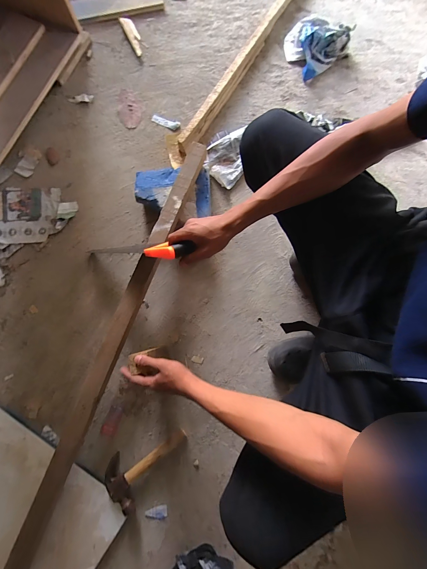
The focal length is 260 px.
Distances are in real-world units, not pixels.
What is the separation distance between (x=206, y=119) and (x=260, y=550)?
1.011 metres

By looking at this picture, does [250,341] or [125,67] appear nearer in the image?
[250,341]

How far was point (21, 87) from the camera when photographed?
79.4cm

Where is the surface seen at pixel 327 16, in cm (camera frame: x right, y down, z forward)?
(42.3, -99.8, 95.6)

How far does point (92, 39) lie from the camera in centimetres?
88.0

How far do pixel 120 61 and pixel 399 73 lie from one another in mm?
969

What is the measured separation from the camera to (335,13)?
96.3 centimetres

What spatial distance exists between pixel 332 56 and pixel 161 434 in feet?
4.326

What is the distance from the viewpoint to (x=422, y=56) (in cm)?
91.1

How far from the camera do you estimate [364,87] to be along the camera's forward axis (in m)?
0.885

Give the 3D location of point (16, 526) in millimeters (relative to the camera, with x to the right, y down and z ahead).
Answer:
(-469, 575, 612)

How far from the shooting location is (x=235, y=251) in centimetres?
77.4

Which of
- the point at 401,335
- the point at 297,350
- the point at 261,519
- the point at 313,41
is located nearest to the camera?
the point at 401,335

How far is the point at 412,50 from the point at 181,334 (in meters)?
1.283

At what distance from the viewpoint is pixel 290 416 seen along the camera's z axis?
0.348 metres

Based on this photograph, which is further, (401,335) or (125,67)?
(125,67)

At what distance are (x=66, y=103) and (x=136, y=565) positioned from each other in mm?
1316

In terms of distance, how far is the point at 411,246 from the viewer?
42.3 centimetres

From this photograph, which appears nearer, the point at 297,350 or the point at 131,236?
the point at 297,350

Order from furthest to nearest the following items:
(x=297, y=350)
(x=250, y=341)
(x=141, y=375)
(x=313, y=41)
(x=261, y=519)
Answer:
(x=313, y=41) → (x=250, y=341) → (x=297, y=350) → (x=141, y=375) → (x=261, y=519)

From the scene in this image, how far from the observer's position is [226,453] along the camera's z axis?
0.670 meters

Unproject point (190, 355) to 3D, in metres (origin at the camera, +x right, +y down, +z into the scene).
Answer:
(-0.063, 0.196, 0.712)

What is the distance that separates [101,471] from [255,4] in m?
1.623
